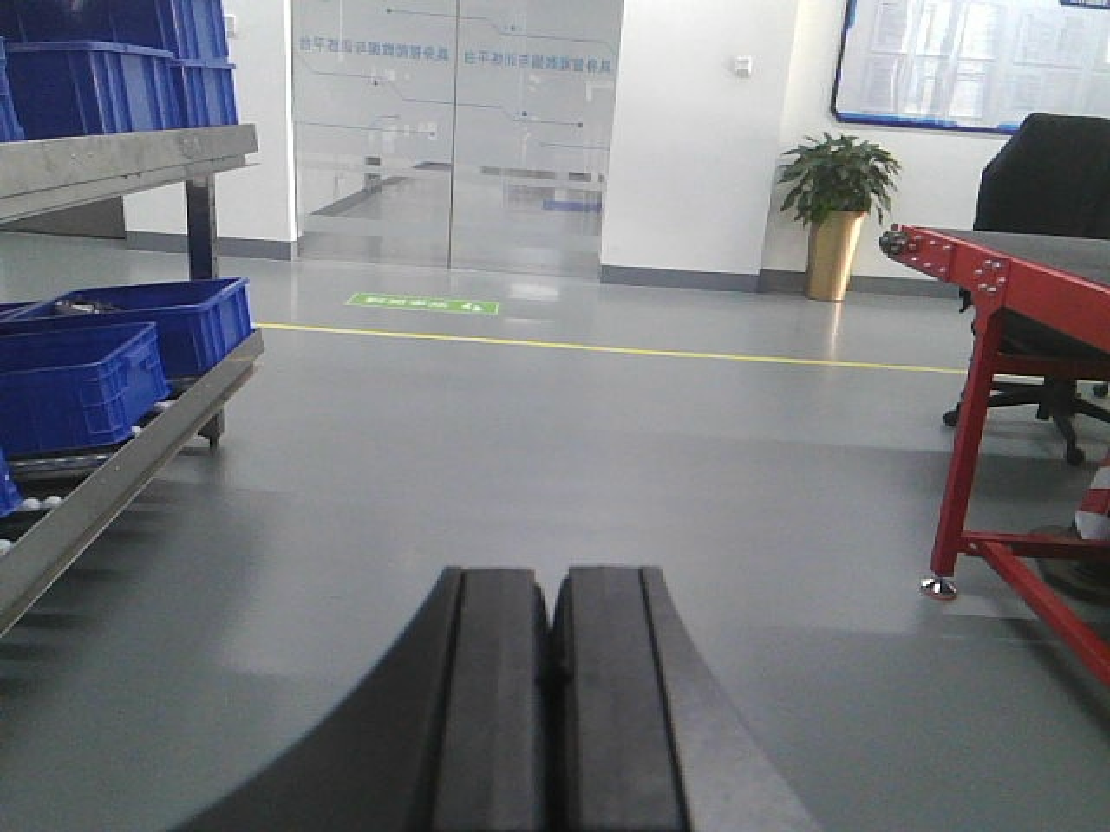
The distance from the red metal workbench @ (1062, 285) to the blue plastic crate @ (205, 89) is 178 centimeters.
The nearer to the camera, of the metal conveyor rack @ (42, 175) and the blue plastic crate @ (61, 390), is the metal conveyor rack.
